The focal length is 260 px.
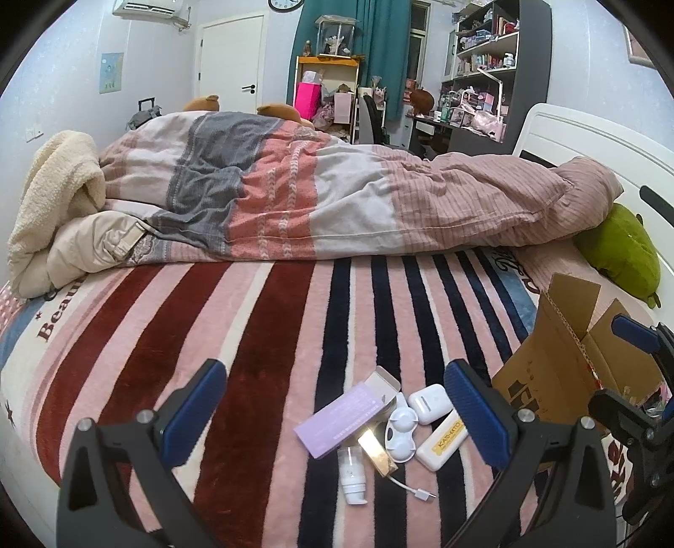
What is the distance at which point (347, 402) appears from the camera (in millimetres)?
228

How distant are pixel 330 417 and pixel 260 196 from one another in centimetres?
37.7

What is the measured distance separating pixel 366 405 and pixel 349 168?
43.1 centimetres

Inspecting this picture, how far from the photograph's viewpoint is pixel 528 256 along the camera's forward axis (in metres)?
0.517

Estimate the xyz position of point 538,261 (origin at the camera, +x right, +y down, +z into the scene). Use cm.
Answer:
(49.7, -5.8, 49.0)

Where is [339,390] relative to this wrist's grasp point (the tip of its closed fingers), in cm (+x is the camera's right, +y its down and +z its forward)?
(0.4, 8.5, 15.0)

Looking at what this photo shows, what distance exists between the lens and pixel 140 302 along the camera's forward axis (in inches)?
12.86

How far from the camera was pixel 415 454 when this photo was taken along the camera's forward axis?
0.217 m

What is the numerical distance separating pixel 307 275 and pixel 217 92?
309.4cm

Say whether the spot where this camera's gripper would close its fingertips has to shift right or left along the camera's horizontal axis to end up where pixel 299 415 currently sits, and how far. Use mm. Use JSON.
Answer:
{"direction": "left", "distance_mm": 39}

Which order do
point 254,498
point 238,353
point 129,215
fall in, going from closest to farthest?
point 254,498
point 238,353
point 129,215

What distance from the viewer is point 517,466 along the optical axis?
4.3 centimetres

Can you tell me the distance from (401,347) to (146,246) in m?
0.489

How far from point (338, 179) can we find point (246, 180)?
17.4 cm

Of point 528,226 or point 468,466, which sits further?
point 528,226

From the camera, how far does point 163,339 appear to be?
28.8 cm

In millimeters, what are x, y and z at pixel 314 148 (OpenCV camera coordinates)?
(-50, -317, 539)

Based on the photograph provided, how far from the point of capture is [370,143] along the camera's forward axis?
166.1 cm

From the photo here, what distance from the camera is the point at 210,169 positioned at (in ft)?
1.556

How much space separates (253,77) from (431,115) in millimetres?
1950

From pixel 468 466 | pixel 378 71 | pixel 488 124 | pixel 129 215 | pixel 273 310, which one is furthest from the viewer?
pixel 378 71

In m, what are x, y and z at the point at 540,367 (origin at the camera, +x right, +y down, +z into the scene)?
(0.216, 0.087, 0.199)

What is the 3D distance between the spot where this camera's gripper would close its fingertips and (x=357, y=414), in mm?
125

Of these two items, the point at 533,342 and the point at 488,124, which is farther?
the point at 488,124

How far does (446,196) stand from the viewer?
46.8 cm

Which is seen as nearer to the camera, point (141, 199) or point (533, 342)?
point (533, 342)

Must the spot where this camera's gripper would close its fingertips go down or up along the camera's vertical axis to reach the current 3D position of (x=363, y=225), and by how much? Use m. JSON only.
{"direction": "up", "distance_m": 0.142}
